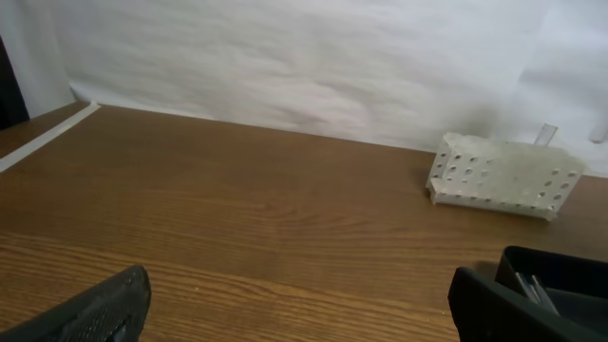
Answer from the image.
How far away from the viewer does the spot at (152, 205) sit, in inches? 15.4 inches.
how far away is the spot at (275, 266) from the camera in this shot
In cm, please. 32.6 centimeters.
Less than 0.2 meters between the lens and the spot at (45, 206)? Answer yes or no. No.
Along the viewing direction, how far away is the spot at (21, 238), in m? 0.324 meters.
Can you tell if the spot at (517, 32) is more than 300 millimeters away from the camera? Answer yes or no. Yes.
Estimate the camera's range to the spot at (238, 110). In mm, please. 636 millimeters.
